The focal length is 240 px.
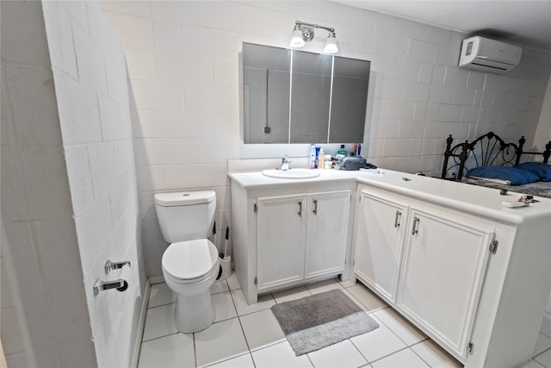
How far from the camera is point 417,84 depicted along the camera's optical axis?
8.48ft

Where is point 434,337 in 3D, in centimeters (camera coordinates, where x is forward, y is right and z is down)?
(144, 94, 91)

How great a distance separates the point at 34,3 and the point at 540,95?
4.95m

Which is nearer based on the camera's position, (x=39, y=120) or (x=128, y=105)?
(x=39, y=120)

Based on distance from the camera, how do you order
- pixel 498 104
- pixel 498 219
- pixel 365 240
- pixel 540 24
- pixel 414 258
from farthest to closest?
pixel 498 104
pixel 540 24
pixel 365 240
pixel 414 258
pixel 498 219

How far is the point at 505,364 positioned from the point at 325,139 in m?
1.86

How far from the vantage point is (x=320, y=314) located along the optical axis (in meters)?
1.74

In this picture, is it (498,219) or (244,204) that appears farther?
(244,204)

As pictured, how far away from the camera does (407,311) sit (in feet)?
5.24

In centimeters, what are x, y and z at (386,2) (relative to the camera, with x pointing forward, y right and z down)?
(211, 96, -157)

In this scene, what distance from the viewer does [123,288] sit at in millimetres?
826

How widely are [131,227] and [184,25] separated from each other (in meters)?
1.43

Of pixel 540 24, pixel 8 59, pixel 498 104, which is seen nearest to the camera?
pixel 8 59

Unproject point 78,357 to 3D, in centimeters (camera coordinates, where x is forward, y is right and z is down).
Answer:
(74, -60, 52)

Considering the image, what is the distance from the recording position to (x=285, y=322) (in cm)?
166

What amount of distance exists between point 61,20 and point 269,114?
1490 millimetres

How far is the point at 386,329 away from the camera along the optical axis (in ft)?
5.31

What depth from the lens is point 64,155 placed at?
64 centimetres

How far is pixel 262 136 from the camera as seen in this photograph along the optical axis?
2.07 metres

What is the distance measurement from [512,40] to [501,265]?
3089 mm

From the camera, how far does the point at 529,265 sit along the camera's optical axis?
46.5 inches

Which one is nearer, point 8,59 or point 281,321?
point 8,59

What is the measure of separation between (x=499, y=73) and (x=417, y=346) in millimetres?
3253
